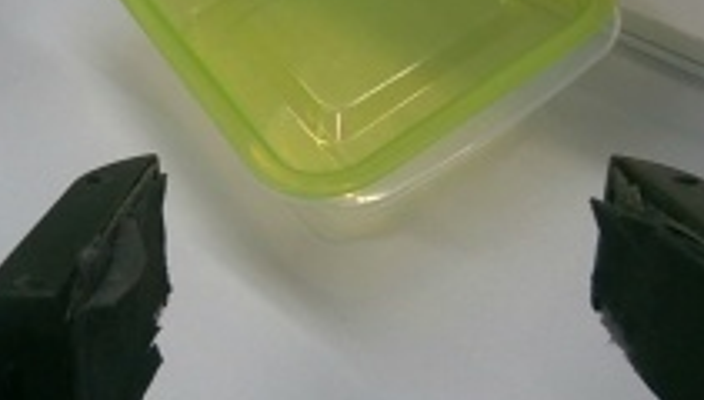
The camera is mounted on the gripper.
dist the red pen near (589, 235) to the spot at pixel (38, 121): Not in frame
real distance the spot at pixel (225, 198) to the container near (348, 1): 0.074 m
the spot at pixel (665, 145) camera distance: 0.218 m
